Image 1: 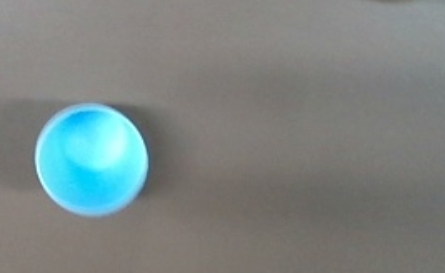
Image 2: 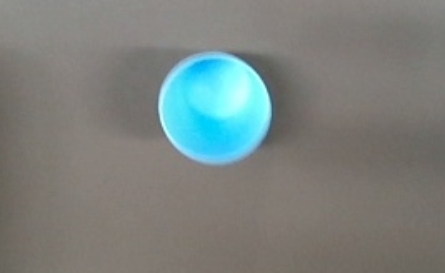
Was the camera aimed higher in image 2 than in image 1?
No.
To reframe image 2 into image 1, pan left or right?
Right.
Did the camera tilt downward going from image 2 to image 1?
No.
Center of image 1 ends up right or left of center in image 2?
Right.
